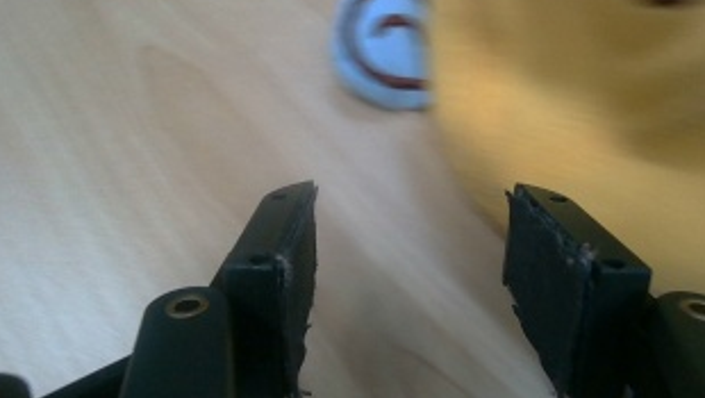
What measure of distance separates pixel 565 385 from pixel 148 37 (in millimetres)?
164

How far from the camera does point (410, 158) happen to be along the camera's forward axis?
0.497ft

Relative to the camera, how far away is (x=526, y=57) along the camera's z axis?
5.78 inches

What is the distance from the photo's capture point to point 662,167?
0.133 m

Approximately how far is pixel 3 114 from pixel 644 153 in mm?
191

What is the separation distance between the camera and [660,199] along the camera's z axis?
0.123 meters

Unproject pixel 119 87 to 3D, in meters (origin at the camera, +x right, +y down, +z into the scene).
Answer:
(-0.075, -0.036, 0.161)

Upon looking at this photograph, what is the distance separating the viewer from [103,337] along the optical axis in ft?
0.409

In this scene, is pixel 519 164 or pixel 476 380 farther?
pixel 519 164

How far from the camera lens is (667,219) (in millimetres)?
120

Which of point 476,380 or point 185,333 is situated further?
point 476,380

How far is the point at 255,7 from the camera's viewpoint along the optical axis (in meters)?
0.179

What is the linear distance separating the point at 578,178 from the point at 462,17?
0.202 feet

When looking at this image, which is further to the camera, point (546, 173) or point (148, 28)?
point (148, 28)

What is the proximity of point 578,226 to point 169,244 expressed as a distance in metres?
0.104

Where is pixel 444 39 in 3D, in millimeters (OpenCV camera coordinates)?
(29, -50, 153)

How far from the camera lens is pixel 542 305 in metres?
0.084
